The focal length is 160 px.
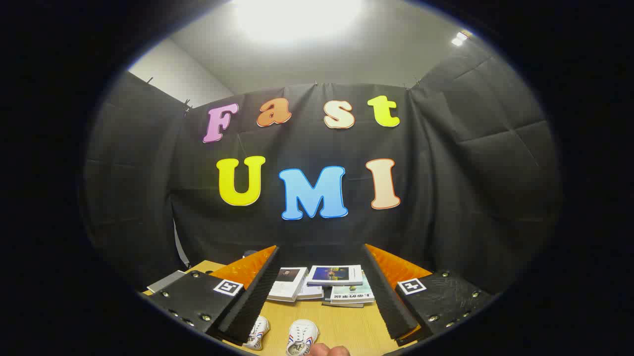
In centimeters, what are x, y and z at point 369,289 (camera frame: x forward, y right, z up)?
(47.4, 18.1, -46.1)

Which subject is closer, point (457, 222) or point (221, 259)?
point (457, 222)

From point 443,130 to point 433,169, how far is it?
27.8cm

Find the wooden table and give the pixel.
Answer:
(346, 326)

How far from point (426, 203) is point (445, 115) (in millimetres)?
601

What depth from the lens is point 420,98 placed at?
0.838 meters

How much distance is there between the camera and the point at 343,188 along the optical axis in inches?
34.41

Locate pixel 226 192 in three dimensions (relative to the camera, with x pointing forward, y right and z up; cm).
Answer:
(91.4, -61.2, -6.0)

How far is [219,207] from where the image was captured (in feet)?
2.968

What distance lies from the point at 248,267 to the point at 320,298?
0.662m

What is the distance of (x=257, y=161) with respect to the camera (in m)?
0.926

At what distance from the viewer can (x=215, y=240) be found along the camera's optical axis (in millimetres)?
872

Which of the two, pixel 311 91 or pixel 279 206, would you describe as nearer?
pixel 279 206

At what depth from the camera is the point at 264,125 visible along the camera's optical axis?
3.173ft

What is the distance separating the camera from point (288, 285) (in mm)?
549

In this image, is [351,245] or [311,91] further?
[311,91]

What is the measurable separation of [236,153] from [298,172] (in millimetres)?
462

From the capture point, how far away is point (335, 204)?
2.828 ft
